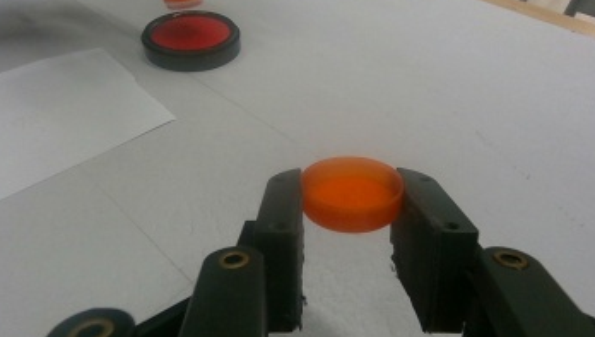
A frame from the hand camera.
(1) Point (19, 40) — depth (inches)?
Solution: 11.0 in
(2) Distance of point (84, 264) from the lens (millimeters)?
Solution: 155 mm
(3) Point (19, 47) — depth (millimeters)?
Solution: 274 mm
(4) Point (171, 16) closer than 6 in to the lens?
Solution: No
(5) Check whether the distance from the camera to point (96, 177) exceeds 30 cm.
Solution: No
